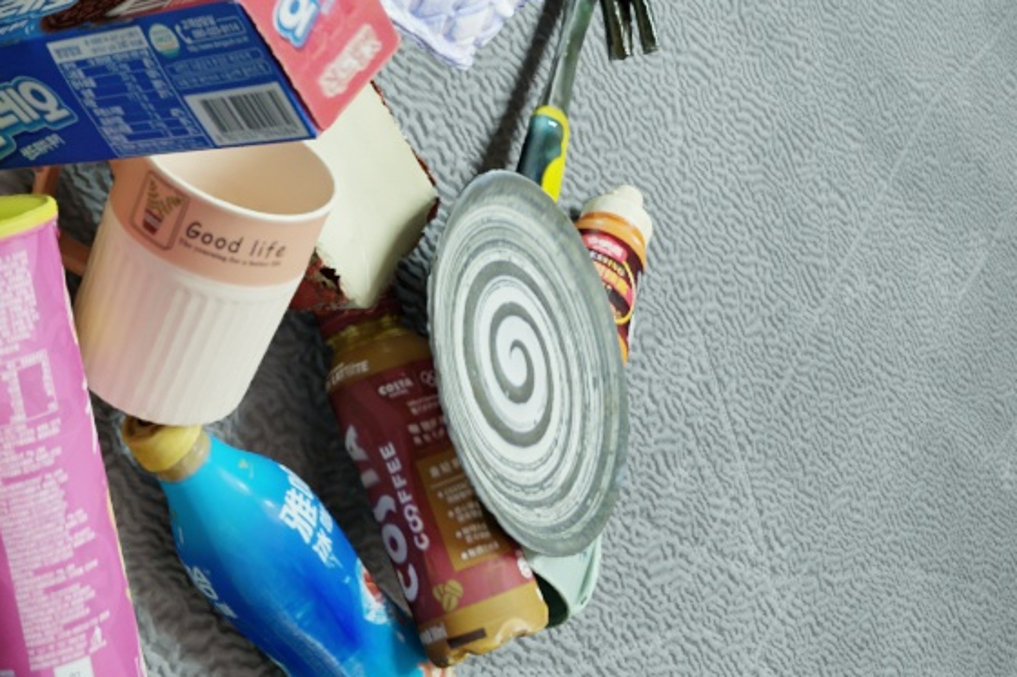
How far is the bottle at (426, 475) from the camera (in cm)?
76.5
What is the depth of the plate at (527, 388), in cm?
77.2
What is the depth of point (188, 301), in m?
0.62
